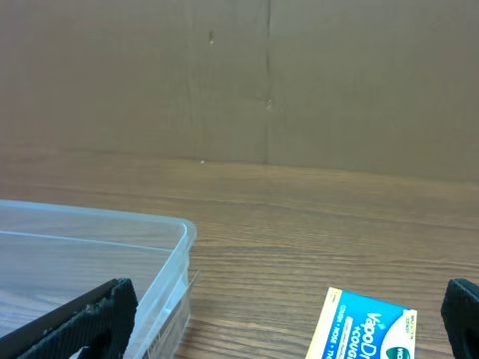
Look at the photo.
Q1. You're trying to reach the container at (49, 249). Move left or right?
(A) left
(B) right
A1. A

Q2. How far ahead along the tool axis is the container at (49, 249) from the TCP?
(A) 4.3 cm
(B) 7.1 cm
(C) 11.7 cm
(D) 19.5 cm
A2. D

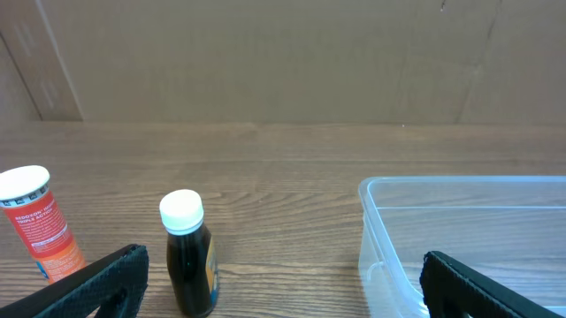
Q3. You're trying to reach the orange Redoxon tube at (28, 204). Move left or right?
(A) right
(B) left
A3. B

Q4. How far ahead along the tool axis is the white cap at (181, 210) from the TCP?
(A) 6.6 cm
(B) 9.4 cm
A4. B

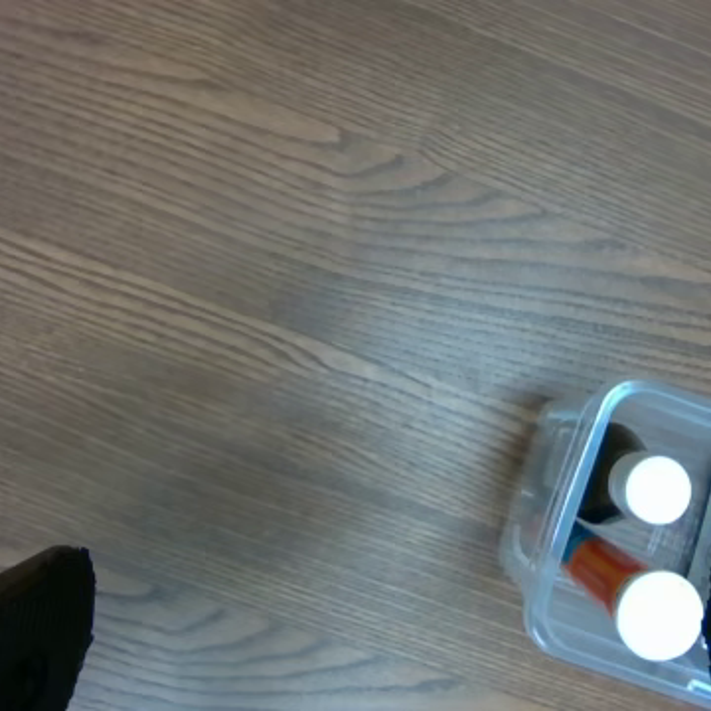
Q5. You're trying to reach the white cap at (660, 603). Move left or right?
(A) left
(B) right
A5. B

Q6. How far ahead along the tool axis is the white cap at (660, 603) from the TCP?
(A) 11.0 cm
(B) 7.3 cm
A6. A

